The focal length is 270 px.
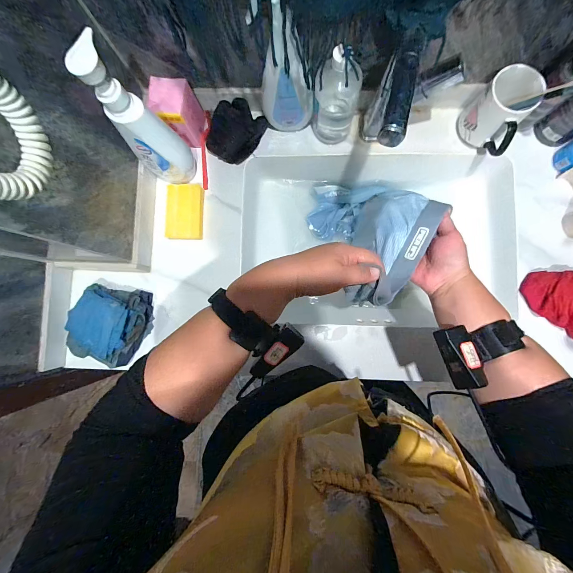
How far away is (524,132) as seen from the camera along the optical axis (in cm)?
51.8

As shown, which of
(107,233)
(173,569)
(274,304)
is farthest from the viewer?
(107,233)

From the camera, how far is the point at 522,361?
30.3 cm

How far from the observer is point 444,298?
364mm

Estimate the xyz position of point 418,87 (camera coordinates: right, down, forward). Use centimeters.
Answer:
(21.2, -31.9, 43.9)

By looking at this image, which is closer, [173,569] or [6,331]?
[173,569]

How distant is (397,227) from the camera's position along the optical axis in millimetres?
402

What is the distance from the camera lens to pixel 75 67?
0.315 metres

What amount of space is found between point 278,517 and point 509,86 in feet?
2.205

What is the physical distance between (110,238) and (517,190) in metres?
0.747

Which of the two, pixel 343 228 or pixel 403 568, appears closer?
pixel 403 568

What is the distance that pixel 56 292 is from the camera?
0.528 metres

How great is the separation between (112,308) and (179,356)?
0.939 feet

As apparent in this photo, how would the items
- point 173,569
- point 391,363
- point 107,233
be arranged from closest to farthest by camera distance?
point 173,569
point 107,233
point 391,363

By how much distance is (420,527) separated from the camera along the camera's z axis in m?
0.161

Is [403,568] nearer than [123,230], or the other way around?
[403,568]

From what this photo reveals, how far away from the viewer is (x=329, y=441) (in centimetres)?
23.5

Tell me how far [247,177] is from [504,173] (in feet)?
1.679

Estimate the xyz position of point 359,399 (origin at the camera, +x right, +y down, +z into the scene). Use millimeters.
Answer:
(89, 137, 335)

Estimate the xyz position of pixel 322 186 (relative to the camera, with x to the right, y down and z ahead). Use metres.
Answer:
(0.083, -0.233, 0.635)

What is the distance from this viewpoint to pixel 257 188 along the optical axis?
0.604 meters

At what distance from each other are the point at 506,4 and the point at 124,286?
75.0 cm

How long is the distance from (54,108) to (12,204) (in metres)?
0.149
